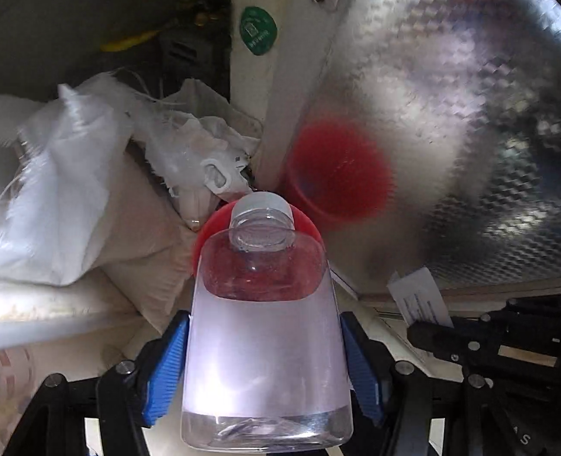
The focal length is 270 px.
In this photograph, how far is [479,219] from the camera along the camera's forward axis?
0.641 feet

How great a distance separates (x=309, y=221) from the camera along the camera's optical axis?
44.8 centimetres

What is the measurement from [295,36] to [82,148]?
18.2cm

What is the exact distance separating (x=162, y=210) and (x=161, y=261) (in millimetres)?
107

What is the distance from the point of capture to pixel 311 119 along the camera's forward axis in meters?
0.265

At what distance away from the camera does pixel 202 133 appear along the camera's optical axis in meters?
0.343

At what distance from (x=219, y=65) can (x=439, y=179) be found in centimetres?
36.2

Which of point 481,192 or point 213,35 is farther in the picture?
point 213,35

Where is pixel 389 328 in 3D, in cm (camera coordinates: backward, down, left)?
(-66.4, 27.7, -31.0)

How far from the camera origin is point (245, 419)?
0.078 meters

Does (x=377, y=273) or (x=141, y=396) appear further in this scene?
(x=377, y=273)

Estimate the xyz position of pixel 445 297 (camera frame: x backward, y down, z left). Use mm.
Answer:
(-325, 97, -244)

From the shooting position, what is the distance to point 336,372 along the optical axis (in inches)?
3.63

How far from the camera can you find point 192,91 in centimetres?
31.8

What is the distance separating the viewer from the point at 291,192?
1.448 feet

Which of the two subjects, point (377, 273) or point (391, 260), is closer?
point (391, 260)

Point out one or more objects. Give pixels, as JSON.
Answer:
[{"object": "red bin", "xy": [212, 232]}, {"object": "clear plastic bottle", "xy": [266, 344]}]

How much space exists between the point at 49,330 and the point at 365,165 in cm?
38.4
